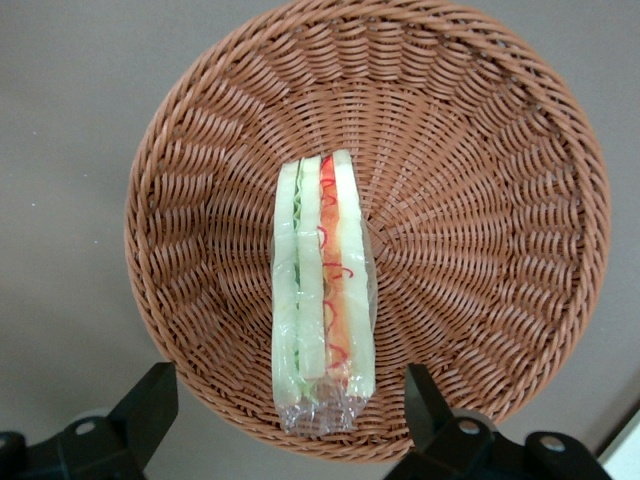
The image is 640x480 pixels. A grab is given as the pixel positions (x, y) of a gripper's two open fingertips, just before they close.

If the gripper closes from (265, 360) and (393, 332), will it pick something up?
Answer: Yes

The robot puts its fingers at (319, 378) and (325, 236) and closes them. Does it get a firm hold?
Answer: No

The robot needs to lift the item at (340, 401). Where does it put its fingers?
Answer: [[249, 318], [398, 302]]

